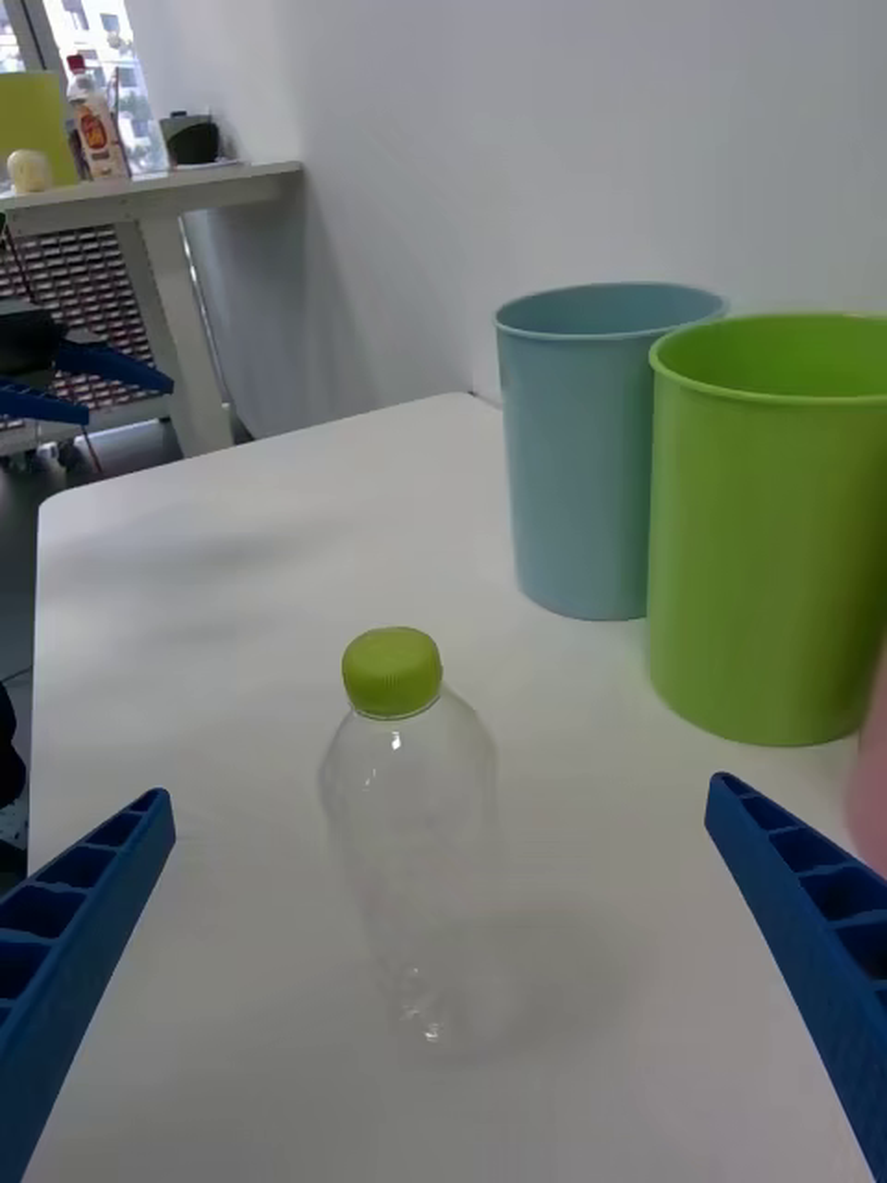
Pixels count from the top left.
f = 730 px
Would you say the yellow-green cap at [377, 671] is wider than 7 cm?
nope
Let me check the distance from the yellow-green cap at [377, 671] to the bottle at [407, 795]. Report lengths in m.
Around 0.042 m, point to point.
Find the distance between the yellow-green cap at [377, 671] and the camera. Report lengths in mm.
Approximately 222 mm.
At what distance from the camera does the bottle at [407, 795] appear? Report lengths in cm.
23.2 cm or so.
